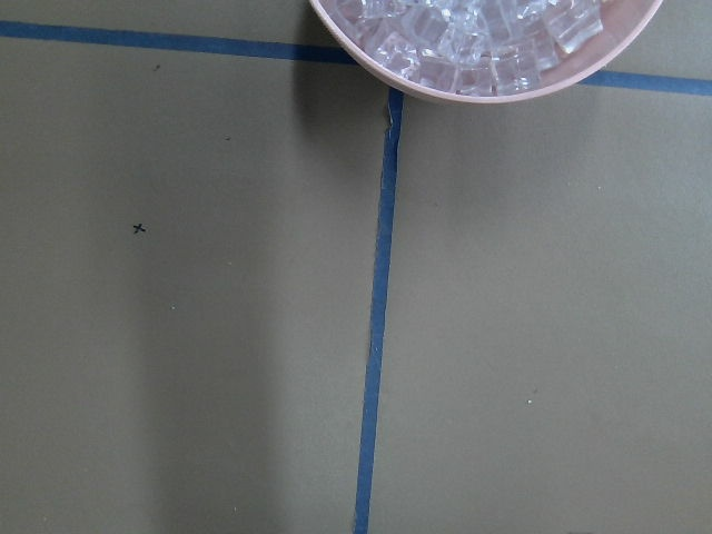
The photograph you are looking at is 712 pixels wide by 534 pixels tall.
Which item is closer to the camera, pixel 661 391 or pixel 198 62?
pixel 198 62

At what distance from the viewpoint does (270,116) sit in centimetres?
34.6

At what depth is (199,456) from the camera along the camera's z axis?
14.32 inches

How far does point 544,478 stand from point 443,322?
0.453ft

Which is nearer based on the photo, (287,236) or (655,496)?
(287,236)

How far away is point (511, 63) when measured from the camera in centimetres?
29.1

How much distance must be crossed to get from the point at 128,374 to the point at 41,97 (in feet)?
0.640

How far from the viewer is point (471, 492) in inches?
14.62

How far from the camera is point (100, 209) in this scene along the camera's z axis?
13.69 inches

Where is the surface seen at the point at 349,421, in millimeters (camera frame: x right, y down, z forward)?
(-5, 110, 365)

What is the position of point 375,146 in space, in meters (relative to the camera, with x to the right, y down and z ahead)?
(0.012, -0.081, 0.349)

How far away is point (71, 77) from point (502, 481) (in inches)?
16.05

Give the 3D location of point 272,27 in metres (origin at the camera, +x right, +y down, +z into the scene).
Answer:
(-0.057, -0.158, 0.340)

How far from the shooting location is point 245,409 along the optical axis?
0.362 meters

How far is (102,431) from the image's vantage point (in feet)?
1.182

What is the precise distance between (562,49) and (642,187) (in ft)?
0.411

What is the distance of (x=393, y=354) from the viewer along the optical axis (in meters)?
0.362

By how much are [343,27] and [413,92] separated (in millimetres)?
63

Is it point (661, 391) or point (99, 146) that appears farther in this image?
point (661, 391)

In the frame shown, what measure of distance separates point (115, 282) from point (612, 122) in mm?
358

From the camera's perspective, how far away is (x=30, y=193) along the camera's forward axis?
0.346 metres
